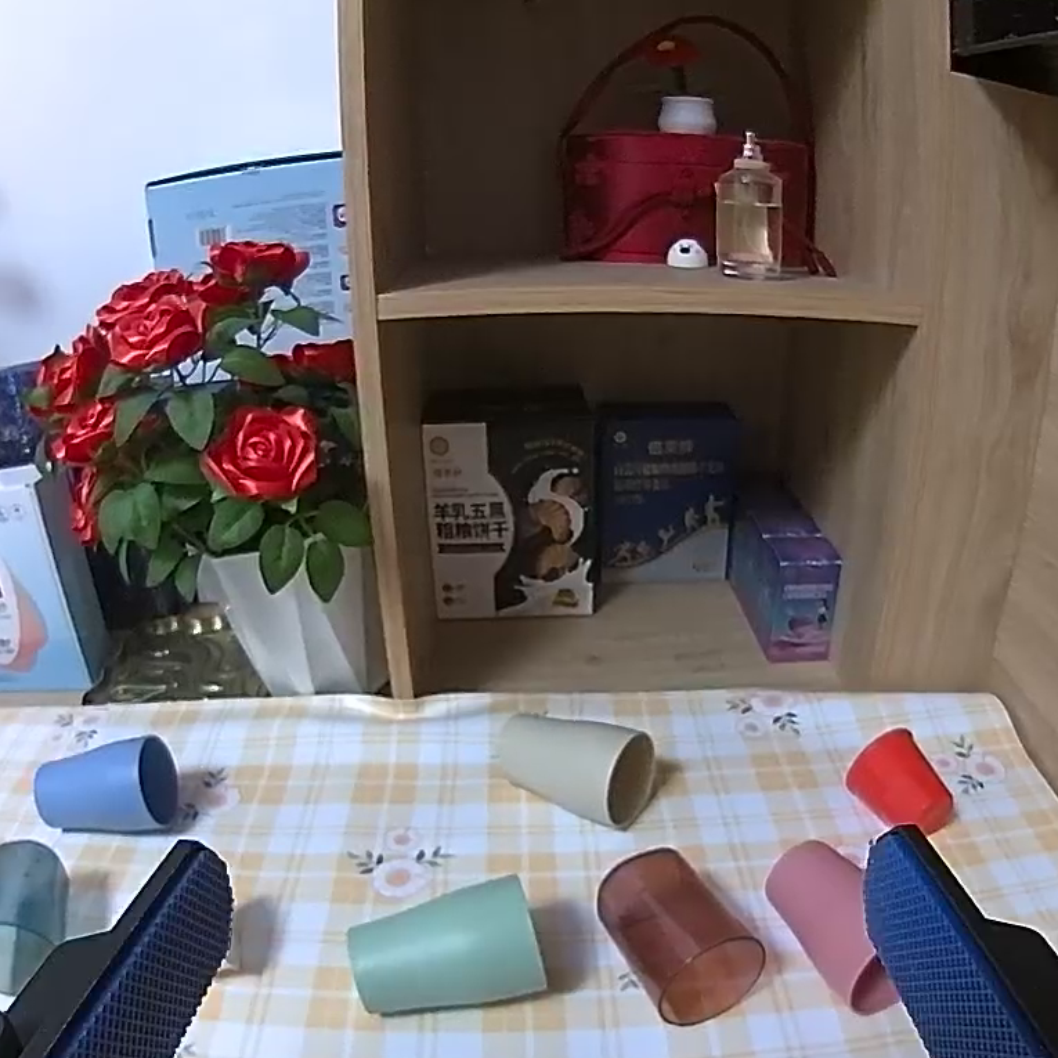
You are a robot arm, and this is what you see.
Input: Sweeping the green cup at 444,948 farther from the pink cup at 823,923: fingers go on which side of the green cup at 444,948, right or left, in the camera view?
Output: right
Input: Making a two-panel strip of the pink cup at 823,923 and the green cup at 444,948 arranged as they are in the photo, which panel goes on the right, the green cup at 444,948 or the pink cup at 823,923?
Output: the pink cup
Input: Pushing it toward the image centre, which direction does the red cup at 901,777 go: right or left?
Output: left
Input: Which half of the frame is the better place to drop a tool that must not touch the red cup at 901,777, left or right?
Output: left
